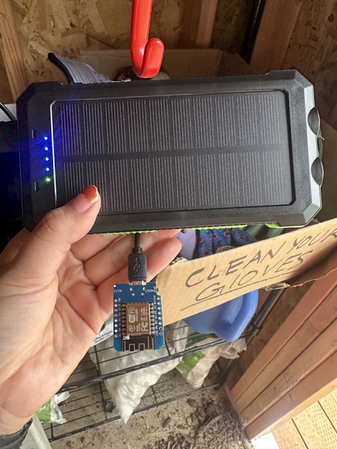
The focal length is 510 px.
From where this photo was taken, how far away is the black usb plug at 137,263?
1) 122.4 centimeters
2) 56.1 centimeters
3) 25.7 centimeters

3) 25.7 centimeters

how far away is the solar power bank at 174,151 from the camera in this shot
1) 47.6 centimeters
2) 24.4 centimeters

2) 24.4 centimeters

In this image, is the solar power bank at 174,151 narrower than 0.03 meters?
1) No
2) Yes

1) No

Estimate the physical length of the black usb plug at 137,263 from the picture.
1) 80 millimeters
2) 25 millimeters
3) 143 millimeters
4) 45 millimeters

2) 25 millimeters

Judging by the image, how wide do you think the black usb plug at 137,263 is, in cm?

0.9 centimeters

